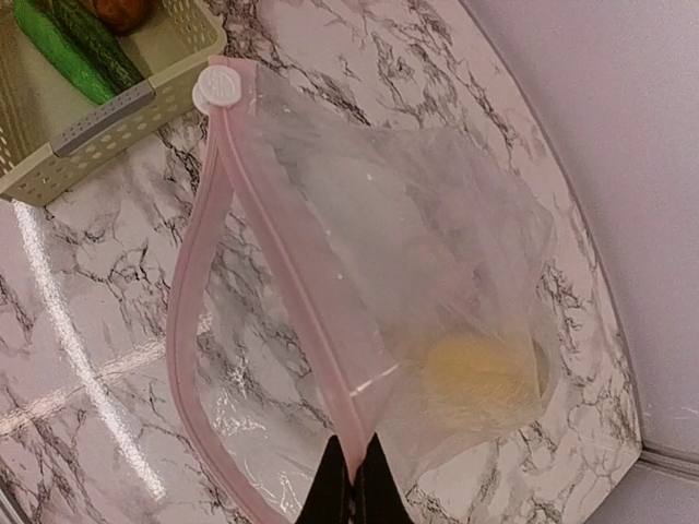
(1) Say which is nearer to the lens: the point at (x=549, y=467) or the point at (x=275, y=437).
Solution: the point at (x=275, y=437)
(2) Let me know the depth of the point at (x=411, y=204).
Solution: ~34.2 centimeters
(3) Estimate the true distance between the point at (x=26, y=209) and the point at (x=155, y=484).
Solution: ~26.4 centimeters
